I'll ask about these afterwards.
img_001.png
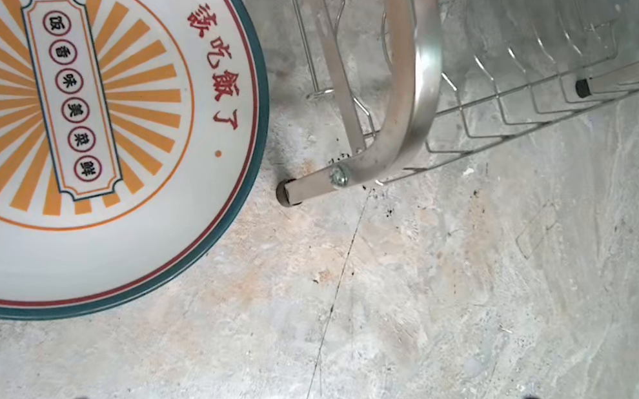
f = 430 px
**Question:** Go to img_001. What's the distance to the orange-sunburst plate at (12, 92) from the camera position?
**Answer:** About 7.9 inches.

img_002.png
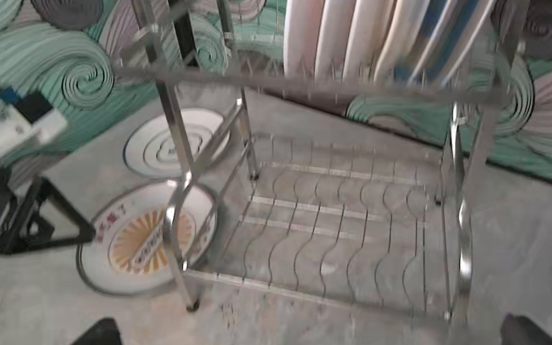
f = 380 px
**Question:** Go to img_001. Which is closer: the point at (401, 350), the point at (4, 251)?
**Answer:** The point at (4, 251).

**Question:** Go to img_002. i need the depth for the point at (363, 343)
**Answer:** About 18.3 inches.

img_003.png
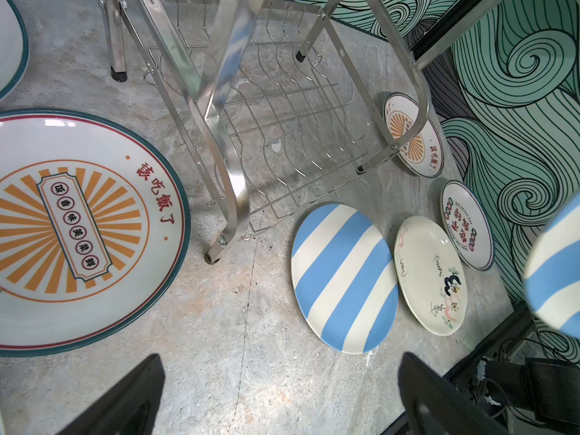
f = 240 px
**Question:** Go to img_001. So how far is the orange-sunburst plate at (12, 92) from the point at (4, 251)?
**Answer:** About 2.8 inches.

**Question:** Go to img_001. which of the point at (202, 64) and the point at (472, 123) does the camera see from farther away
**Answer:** The point at (472, 123).

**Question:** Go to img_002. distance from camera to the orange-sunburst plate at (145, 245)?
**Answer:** About 23.5 inches.

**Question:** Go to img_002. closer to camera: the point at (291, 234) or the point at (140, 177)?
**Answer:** The point at (291, 234).

